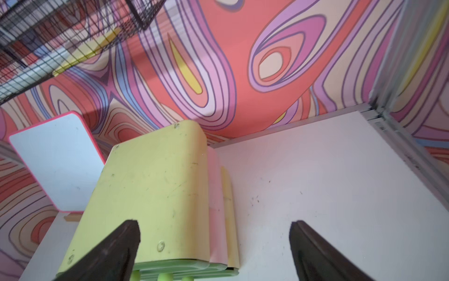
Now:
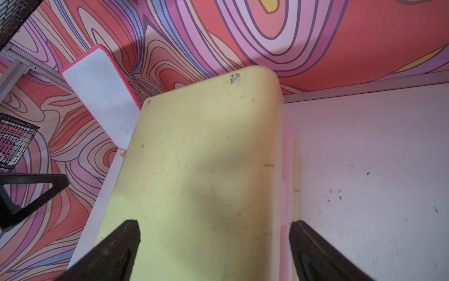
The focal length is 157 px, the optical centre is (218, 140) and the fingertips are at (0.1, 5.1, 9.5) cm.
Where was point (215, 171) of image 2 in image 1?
[167, 171]
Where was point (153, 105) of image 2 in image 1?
[121, 148]
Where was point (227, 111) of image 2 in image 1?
[174, 143]
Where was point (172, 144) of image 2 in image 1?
[139, 167]
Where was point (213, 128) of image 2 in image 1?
[165, 152]
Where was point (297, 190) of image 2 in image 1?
[230, 199]
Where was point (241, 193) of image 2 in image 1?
[181, 176]
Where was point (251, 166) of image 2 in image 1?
[185, 163]
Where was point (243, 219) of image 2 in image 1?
[182, 187]
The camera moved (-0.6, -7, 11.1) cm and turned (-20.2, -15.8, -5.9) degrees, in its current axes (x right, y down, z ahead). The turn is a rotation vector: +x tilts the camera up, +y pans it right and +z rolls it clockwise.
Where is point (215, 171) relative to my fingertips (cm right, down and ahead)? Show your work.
Same point in image 1: (167, 171)
Lens distortion: small
Without the rotation = (167, 171) rotated by (20.2, 15.8, 5.9) degrees = (212, 112)
Disparity in y = 112 - 171 = -59 px
Pixels from centre = 112 - 140 = -28 px
Depth = (focal length × move down - pixels from centre × move ahead) / disparity = (157 × (-7) - (-28) × 11.1) / (-59) = (-1099 - (-310.8)) / (-59) = -788.2 / (-59) = 13.4 cm
Right of the camera ≈ -0.2 cm
Down from the camera ≈ 2.5 cm
From the fingertips = (right, down, depth) - fingertips = (-0.2, 2.5, 13.4) - (0.1, 5.1, 9.5) = (-0.3, -2.6, 3.9) cm
Between the fingers? no
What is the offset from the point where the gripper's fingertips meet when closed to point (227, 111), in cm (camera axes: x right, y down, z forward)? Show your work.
Same point in image 1: (174, 143)
Lens distortion: small, but non-square pixels can throw off triangulation
Depth ≈ 15.1 cm
Right of the camera ≈ 0.9 cm
Down from the camera ≈ -2.5 cm
From the fingertips = (right, down, depth) - fingertips = (0.9, -2.5, 15.1) - (0.1, 5.1, 9.5) = (0.8, -7.6, 5.6) cm
Between the fingers? no
